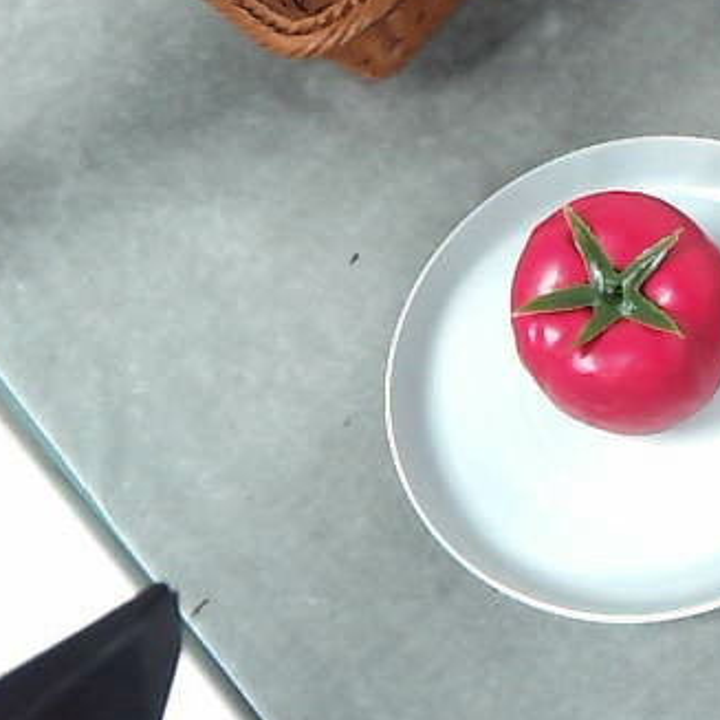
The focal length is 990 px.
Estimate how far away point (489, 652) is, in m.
0.348
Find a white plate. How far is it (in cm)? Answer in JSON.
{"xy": [527, 492], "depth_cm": 36.3}
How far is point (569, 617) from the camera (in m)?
0.344
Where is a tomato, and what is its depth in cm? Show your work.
Position in the image: (626, 298)
Opposite edges: (553, 216), (697, 408)
Size in pixels = √((697 − 553)² + (408 − 216)²) = 240 px
Real size ≈ 8.0 cm
Depth = focal length × real size ÷ size in pixels = 990 × 8.0 ÷ 240 = 33.0 cm
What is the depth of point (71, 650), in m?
0.102
